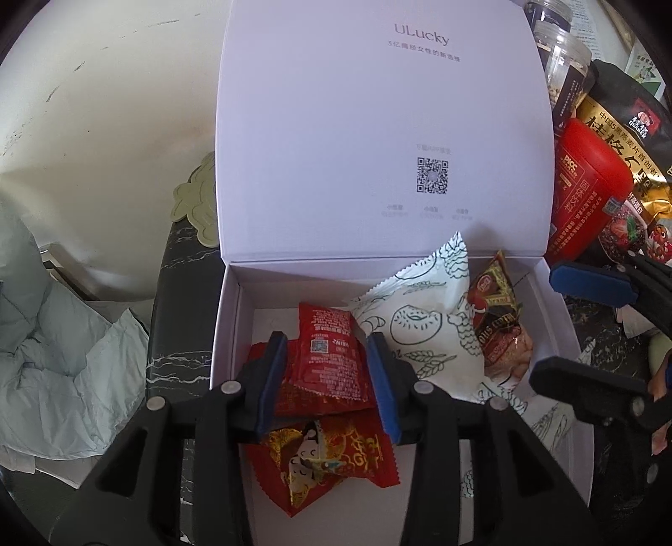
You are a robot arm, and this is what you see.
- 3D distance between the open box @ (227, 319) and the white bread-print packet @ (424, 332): 3.8 in
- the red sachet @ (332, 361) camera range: 4.9 in
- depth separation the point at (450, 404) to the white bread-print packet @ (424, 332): 1.8 in
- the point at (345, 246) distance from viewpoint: 5.2 in
